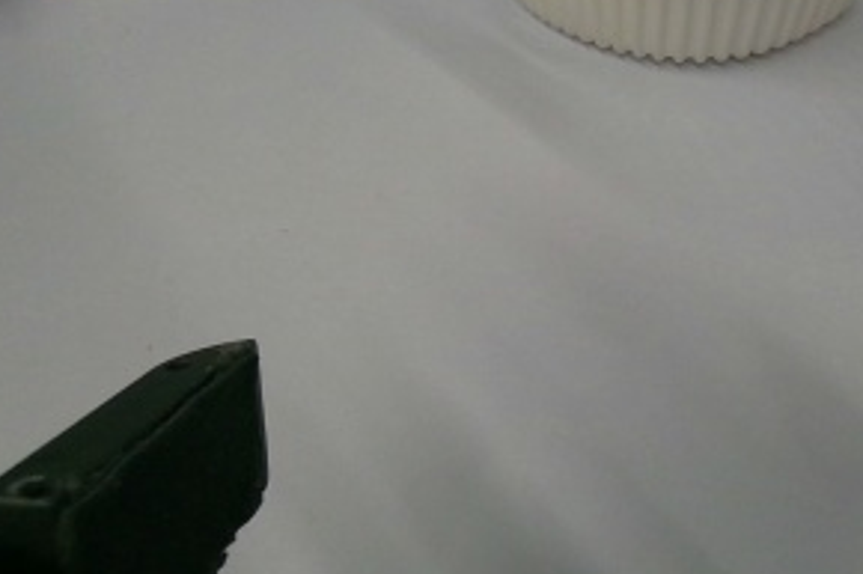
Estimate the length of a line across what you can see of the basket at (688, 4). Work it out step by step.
True size ≈ 11.3 cm
Opposite edges: (528, 8), (843, 8)
Apparent size = 843 - 528 = 315 px
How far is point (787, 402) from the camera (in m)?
0.155
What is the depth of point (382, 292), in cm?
18.9
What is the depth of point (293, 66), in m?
0.260
